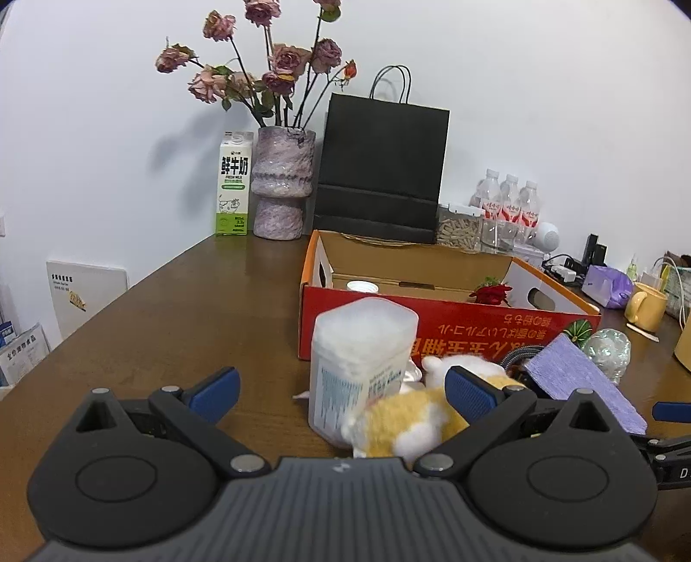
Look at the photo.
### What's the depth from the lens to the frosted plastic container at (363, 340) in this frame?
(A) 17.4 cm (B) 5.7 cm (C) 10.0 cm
(A) 17.4 cm

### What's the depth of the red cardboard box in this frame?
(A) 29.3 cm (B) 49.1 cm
(B) 49.1 cm

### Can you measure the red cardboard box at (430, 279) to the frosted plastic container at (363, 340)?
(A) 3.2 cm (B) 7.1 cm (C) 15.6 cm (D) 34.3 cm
(D) 34.3 cm

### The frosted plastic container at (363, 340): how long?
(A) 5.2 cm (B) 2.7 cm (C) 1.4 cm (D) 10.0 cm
(D) 10.0 cm

